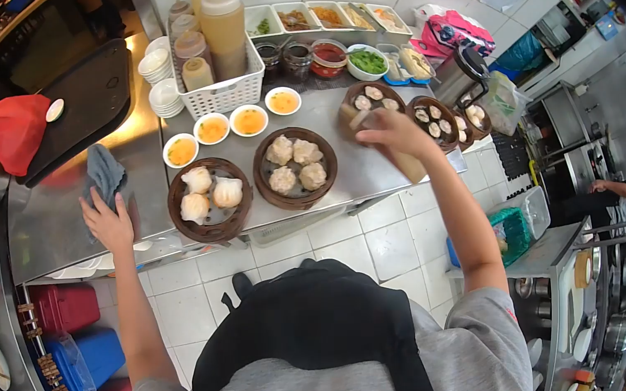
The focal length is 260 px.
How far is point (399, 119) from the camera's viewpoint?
35.4 centimetres

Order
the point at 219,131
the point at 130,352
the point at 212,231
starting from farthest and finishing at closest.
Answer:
the point at 219,131, the point at 212,231, the point at 130,352

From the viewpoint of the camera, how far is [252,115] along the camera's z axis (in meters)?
0.49

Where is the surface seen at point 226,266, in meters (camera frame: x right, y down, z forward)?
(-0.432, 0.350, 1.185)

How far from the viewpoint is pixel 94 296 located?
3.153 feet

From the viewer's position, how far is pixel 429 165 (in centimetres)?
34.9

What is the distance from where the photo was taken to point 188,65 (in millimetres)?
352

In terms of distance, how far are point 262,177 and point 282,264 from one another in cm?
92.0

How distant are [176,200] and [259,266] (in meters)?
0.91

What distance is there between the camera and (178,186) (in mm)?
398

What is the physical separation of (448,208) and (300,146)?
261 millimetres

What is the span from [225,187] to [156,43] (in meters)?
0.42

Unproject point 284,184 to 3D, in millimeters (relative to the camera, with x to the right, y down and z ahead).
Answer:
(-46, -18, 412)

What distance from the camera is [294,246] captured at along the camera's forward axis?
1.27 m

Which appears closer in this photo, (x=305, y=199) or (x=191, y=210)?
(x=191, y=210)

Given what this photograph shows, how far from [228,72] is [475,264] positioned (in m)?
0.58

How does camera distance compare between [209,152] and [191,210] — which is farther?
[209,152]

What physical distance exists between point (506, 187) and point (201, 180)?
2.22 m

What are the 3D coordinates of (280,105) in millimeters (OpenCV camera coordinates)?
(-66, -194, 519)

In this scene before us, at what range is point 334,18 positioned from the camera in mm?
553

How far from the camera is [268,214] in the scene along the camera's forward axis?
127.2cm

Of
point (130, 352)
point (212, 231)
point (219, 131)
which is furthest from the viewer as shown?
point (219, 131)

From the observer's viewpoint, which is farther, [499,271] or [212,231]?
[212,231]
